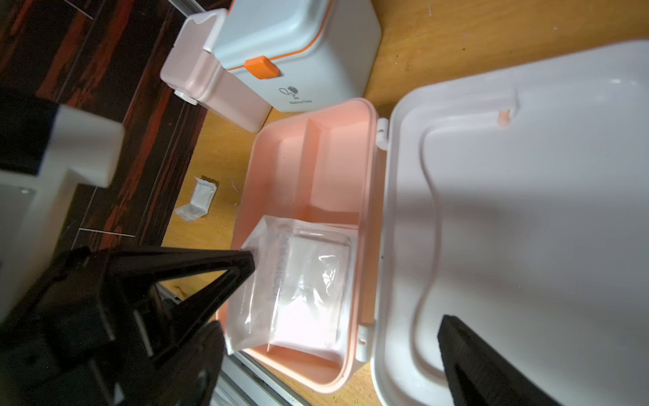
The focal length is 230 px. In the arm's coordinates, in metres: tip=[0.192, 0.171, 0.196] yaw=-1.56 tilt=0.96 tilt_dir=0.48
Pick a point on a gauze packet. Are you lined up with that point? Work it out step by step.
Gauze packet: pixel (302, 288)
Spot straight below the gripper: (390, 317)
Offset right in the image: about -0.062 m
Offset up in the image: about 0.018 m
Image right, in the arm's axes = (cos(yaw), sin(yaw)) = (cos(-1.56), sin(-1.56)) = (0.011, -1.000)
Image up, in the arm's axes = (-sin(yaw), cos(yaw)) = (1.000, 0.011)
Move = offset right * image right + offset up * image up = -0.062 * (0.011, -1.000) + 0.018 * (1.000, 0.011) = (0.017, 0.062) m
Goal = tip + move = (0.192, 0.171) + (0.017, 0.062) = (0.209, 0.233) m
Distance to move = sqrt(0.017^2 + 0.062^2) = 0.064 m
Lined up (within 0.02 m)? 0.064 >= 0.02, so no
